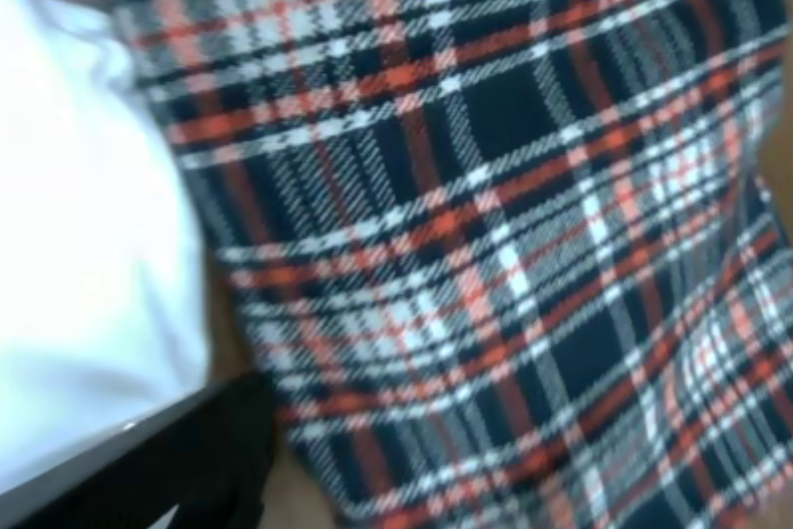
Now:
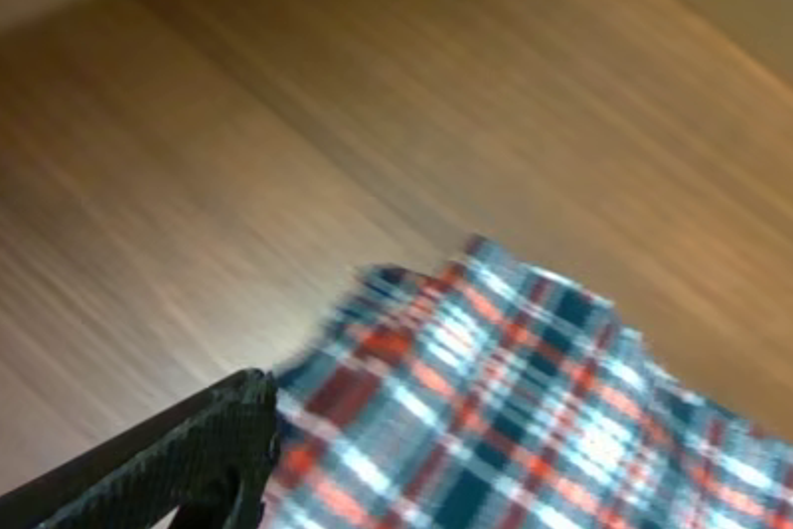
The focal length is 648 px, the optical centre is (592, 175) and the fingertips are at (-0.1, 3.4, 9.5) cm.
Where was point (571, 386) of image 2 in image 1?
[704, 87]
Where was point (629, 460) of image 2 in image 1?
[696, 210]
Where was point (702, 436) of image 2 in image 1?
[754, 244]
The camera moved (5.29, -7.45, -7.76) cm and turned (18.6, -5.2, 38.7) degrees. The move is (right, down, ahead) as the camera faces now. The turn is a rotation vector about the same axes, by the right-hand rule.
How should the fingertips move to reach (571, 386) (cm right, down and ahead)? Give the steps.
Same point in image 1: (704, 87)
Lens distortion: small
Corrected for the turn = (704, 87) rotated by (-18.6, 5.2, -38.7) degrees = (749, 213)
Shift in x = 749 - 571 = 178 px
Pixels from centre = 749 - 592 = 157 px
Depth = (focal length * move right - pixels from centre * move ahead) / shift = (648 * 5.29 - 157 * (-7.76)) / 178 = (3427.92 - (-1218.32)) / 178 = 4646.24 / 178 = 26.1 cm
Right of the camera = (x - centre x) * depth / focal length = (571 - 592) * 26.1 / 648 = -0.8 cm
Down from the camera = (y - centre y) * depth / focal length = (386 - 175) * 26.1 / 648 = 8.5 cm
Offset = (right, down, depth) - fingertips = (-0.8, 8.5, 26.1) - (-0.1, 3.4, 9.5) = (-0.7, 5.1, 16.6) cm
Is that point where the fingertips would close? no
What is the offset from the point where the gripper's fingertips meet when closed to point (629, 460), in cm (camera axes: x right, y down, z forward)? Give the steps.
Same point in image 1: (696, 210)
Lens distortion: small
Corrected for the turn = (696, 210) rotated by (-18.6, 5.2, -38.7) degrees = (831, 317)
Shift in x = 831 - 629 = 202 px
Pixels from centre = 831 - 592 = 239 px
Depth = (focal length * move right - pixels from centre * move ahead) / shift = (648 * 5.29 - 239 * (-7.76)) / 202 = (3427.92 - (-1854.64)) / 202 = 5282.56 / 202 = 26.2 cm
Right of the camera = (x - centre x) * depth / focal length = (629 - 592) * 26.2 / 648 = 1.5 cm
Down from the camera = (y - centre y) * depth / focal length = (460 - 175) * 26.2 / 648 = 11.5 cm
Offset = (right, down, depth) - fingertips = (1.5, 11.5, 26.2) - (-0.1, 3.4, 9.5) = (1.6, 8.1, 16.7) cm
Is that point where the fingertips would close? no
